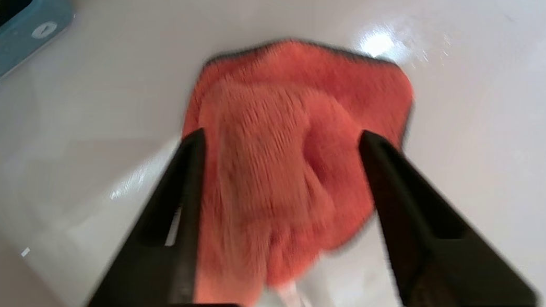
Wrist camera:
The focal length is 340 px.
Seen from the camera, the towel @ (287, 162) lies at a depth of 13 cm.
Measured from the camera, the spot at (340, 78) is 18 cm away.
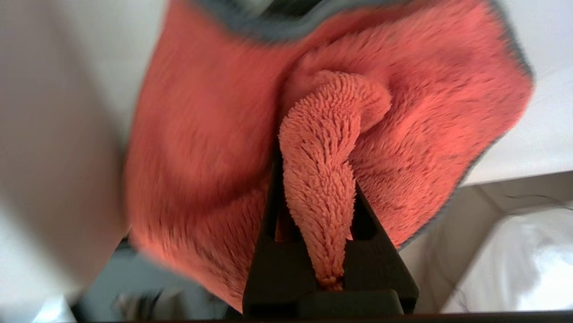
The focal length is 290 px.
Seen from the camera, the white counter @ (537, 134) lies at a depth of 14 cm.
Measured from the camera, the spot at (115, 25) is 11 cm away.
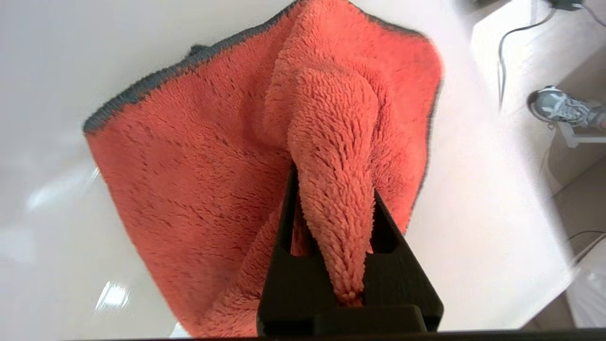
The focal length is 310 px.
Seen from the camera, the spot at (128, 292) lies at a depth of 16 cm.
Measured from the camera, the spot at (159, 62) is 14 cm away.
